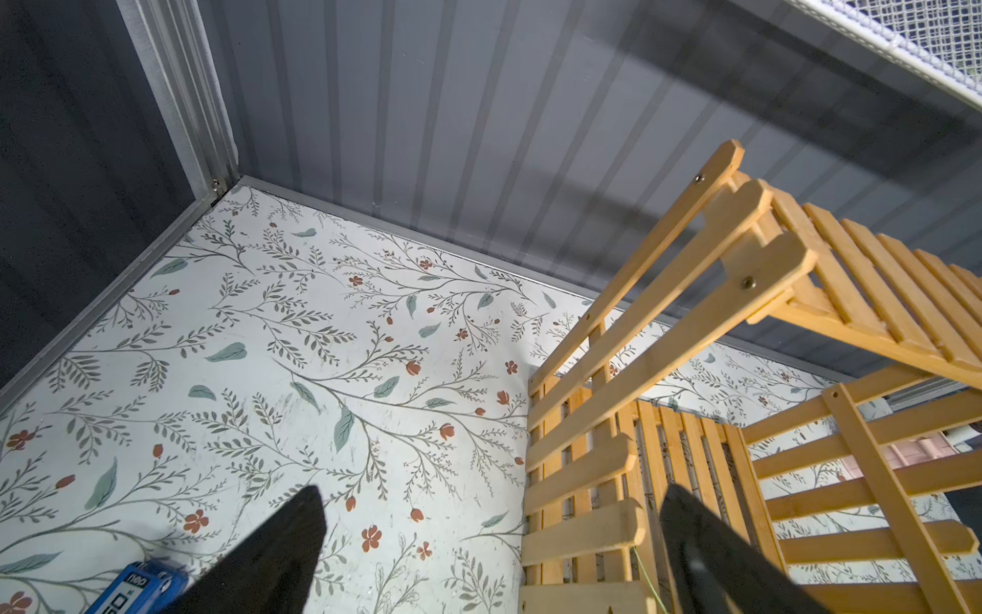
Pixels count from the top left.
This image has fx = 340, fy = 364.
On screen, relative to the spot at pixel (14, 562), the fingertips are higher.
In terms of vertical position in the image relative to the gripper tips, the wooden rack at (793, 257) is further up.
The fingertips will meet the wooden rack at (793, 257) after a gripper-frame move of 0.122m to the right, 0.042m up and 0.069m forward.
